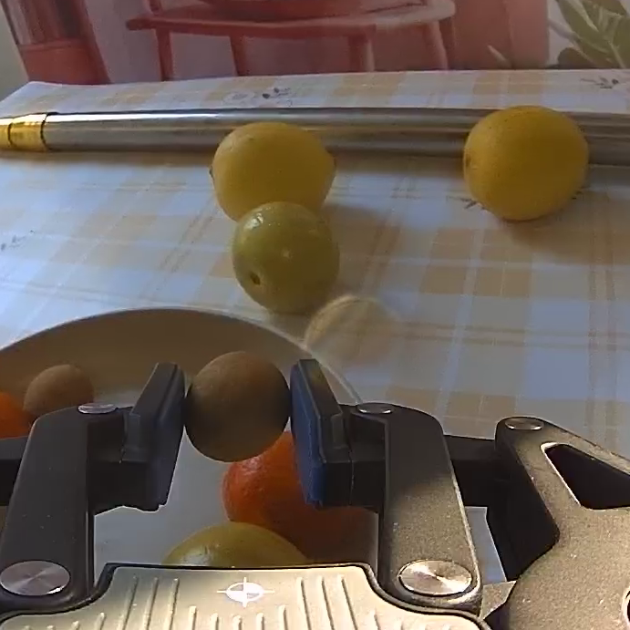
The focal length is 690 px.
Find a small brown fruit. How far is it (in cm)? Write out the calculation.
Position in the image: (237, 405)
Endpoints: (237, 352), (237, 461)
Size in pixels = 461 - 352 = 109 px
True size ~ 2.2 cm
Depth = focal length * true size / size in pixels = 690 * 2.2 / 109 = 13.9 cm
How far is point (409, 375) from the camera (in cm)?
25.5
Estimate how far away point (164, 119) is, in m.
0.45
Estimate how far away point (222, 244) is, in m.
0.36
